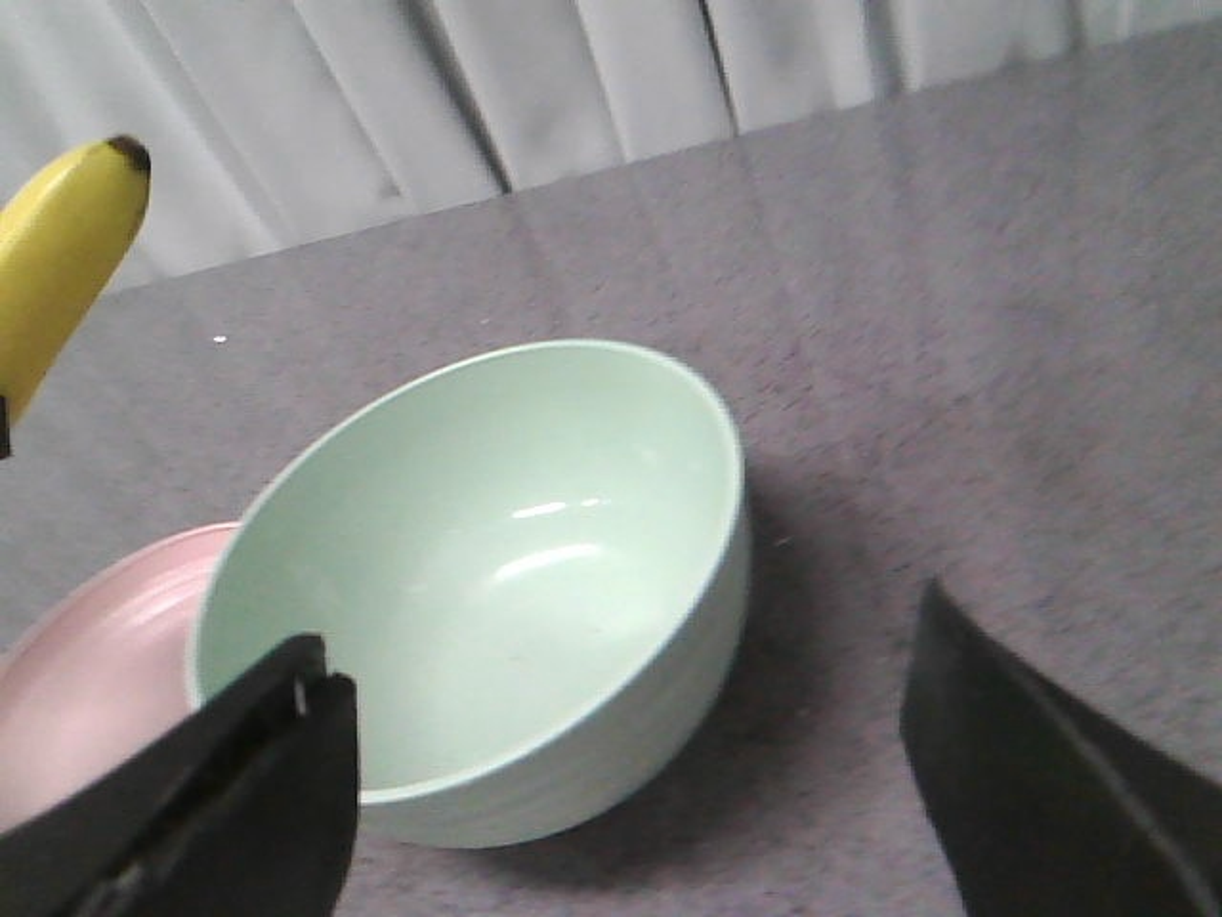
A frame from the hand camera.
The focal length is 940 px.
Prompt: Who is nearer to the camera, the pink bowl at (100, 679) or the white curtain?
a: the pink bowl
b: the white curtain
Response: a

